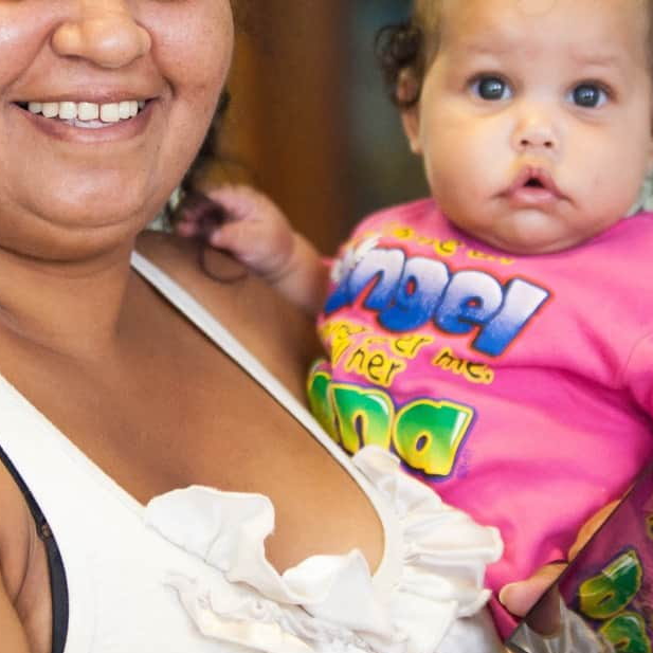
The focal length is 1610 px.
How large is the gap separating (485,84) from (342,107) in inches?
57.7

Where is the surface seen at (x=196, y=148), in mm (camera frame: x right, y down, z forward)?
(-92, -125, 1131)

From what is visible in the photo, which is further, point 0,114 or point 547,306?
point 547,306

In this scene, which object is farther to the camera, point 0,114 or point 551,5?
point 551,5

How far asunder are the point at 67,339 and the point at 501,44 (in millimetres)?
397

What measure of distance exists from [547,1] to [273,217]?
0.33 m

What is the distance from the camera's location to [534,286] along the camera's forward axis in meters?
1.23

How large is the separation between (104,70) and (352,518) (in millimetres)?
362

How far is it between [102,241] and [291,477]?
217 millimetres

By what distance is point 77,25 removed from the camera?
3.29ft

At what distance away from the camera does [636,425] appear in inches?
48.0

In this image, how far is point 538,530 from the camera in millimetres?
1182

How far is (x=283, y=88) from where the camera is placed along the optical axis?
271 centimetres

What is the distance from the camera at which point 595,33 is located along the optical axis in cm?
121

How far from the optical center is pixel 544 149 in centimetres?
122

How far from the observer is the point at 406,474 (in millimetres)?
1222

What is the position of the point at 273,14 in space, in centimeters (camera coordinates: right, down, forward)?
(-5, -29, 150)

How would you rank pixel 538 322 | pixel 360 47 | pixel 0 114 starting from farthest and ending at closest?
pixel 360 47, pixel 538 322, pixel 0 114

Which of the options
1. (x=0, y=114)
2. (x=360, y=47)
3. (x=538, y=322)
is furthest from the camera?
(x=360, y=47)

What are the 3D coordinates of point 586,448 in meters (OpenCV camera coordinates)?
(0.19, 0.09, 1.20)

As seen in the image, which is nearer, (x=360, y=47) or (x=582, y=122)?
(x=582, y=122)

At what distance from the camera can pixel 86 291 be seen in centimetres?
115

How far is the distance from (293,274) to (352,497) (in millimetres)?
336
